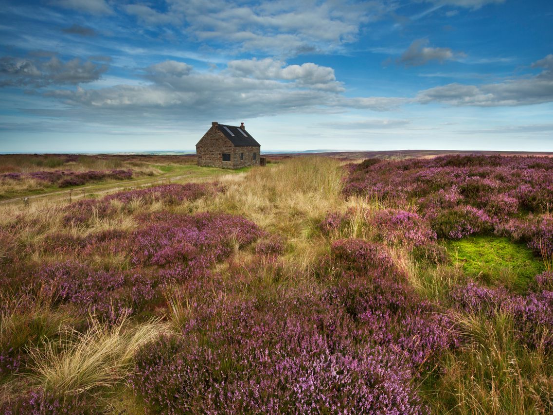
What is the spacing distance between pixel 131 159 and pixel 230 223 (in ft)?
171

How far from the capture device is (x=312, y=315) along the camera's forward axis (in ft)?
8.76

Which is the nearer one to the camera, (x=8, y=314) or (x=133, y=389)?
(x=133, y=389)

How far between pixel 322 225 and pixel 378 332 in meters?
4.15

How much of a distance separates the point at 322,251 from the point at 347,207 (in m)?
2.62

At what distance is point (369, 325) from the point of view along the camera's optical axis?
2.54 metres

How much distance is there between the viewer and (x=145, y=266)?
507cm

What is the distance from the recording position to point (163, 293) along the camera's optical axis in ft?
12.8

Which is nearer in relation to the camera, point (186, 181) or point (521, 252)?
point (521, 252)

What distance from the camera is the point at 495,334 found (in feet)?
8.13

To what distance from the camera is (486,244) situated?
4566 mm

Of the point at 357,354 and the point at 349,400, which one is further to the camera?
the point at 357,354

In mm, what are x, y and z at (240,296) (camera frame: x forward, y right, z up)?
(3272, -437, -1087)

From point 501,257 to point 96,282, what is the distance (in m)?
6.35

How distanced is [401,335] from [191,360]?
1888mm

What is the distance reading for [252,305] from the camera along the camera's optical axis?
9.75ft

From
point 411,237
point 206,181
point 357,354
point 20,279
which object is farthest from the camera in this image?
point 206,181

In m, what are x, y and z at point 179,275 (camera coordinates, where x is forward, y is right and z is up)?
(4.44, -1.58, -1.12)

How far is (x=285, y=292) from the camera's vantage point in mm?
3276

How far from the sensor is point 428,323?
2564mm

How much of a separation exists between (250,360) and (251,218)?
250 inches

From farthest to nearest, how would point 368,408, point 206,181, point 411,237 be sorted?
point 206,181 > point 411,237 > point 368,408

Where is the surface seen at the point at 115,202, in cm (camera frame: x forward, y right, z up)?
(962, -564, 19)
